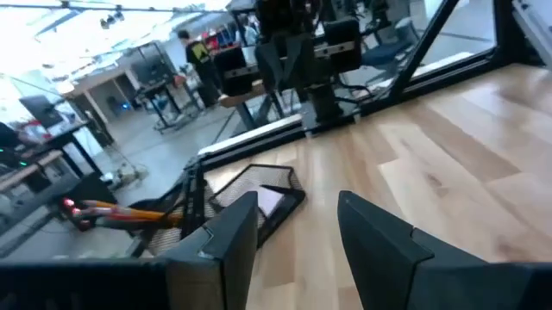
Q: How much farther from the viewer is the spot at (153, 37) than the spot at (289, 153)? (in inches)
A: 159.6 in.
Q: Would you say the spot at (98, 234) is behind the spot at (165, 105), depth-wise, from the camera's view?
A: No.
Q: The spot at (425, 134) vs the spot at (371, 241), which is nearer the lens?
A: The spot at (371, 241).
